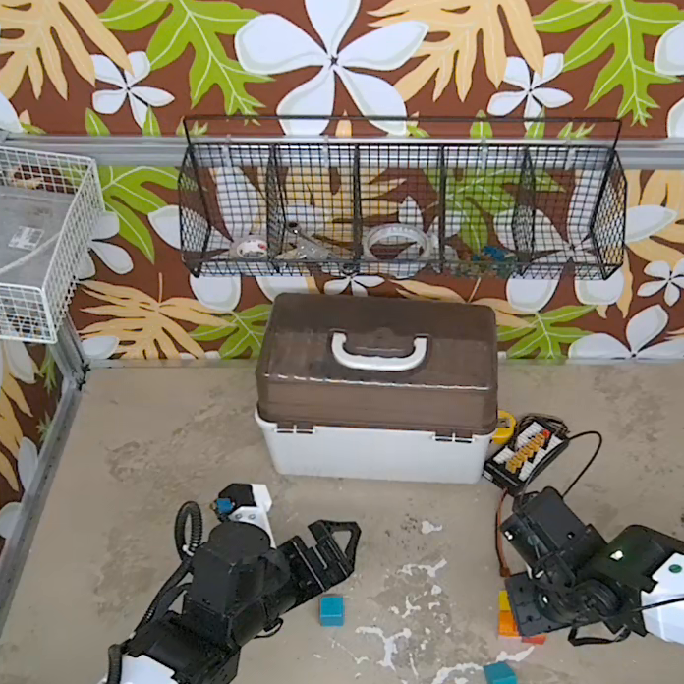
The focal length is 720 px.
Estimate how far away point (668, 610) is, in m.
0.557
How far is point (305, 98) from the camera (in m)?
0.906
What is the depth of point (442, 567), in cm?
98.9
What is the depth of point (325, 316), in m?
1.170
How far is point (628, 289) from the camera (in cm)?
116.1
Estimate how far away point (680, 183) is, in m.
1.007
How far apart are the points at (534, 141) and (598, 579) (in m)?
0.617
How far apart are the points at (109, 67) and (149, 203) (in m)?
0.192
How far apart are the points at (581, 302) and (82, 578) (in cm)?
86.3
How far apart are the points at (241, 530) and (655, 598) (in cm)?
36.3
